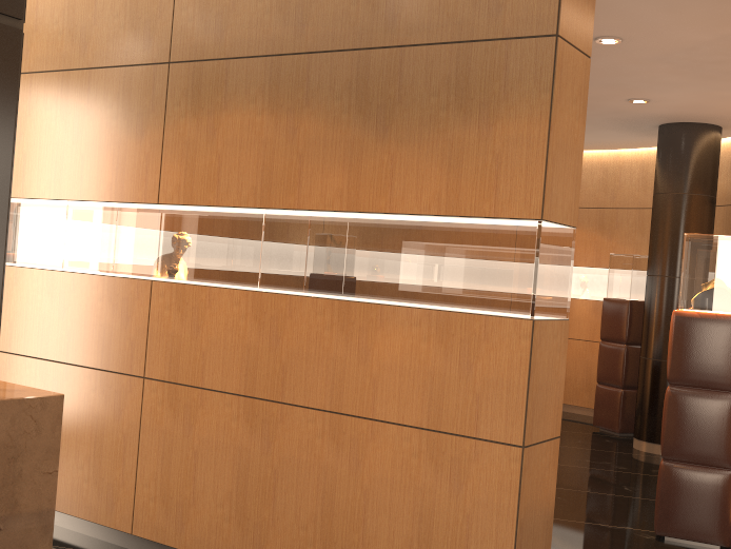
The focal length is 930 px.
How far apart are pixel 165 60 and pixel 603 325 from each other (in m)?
6.98

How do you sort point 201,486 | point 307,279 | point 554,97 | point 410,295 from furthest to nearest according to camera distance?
point 201,486 > point 307,279 > point 410,295 > point 554,97

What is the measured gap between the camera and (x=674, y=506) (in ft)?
19.7

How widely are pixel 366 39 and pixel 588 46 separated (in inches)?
38.9

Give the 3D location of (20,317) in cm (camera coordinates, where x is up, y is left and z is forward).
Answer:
(-25, 203, 548)

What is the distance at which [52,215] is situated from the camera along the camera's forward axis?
5.37 m

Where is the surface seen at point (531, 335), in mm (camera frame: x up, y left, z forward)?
(-246, -669, 3771)

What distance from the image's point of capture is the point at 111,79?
515cm

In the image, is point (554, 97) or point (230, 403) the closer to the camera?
point (554, 97)

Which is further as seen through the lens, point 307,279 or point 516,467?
point 307,279

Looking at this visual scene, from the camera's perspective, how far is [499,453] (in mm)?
3824

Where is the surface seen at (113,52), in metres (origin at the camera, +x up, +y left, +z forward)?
(1.23, 1.39, 5.14)

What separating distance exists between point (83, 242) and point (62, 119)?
74cm

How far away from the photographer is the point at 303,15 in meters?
4.45

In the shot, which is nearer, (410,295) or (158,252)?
(410,295)

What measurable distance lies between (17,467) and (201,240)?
2203 millimetres

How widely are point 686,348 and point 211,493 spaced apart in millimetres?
3198

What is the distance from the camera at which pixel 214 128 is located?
4725mm

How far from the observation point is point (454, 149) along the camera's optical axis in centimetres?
399

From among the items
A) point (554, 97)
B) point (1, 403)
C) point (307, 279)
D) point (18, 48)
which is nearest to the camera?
point (18, 48)

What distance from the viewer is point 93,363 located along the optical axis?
16.8 ft

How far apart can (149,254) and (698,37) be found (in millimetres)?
3879

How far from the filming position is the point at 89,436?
5128 millimetres
